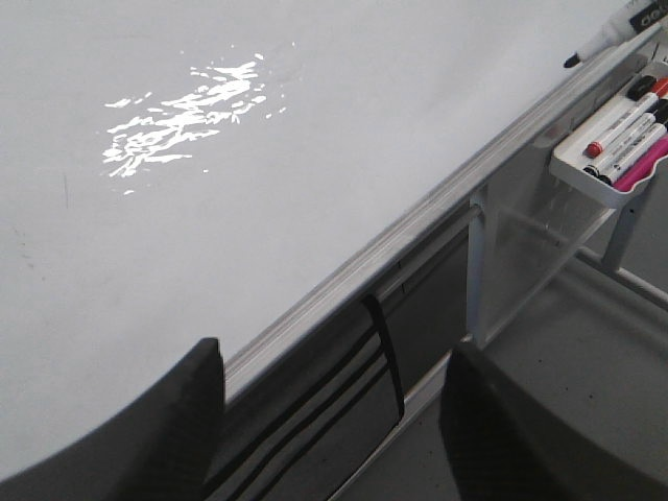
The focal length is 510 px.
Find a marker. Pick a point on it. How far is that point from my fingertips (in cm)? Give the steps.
Where the fingertips would meet: at (332, 376), depth ≈ 11.6 cm
Marker: at (622, 20), depth ≈ 22.7 cm
Ahead = object depth - fingertip depth = 22.7 - 11.6 = 11.1 cm
Right of the fingertips ≈ 12.6 cm
Down from the fingertips ≈ -12.4 cm
Total distance = √(ahead² + right² + down²) = √(11.1² + 12.6² + (-12.4)²) = 20.9 cm
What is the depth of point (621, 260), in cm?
109.0
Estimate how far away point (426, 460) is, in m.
1.01
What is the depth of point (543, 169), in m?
0.54
